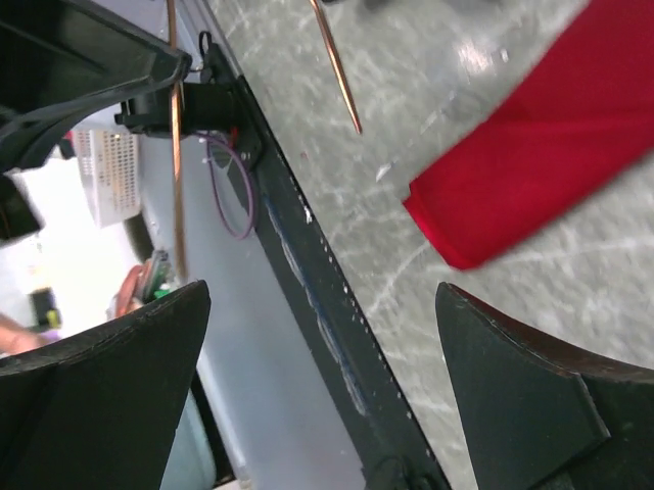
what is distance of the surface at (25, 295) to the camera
219.3 centimetres.
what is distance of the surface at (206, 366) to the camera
82.9 centimetres.
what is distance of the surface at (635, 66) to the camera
20.6 centimetres.
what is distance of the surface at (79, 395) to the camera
7.5 centimetres.
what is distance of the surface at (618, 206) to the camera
23.7 centimetres.
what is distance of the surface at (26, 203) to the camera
25.7 centimetres.
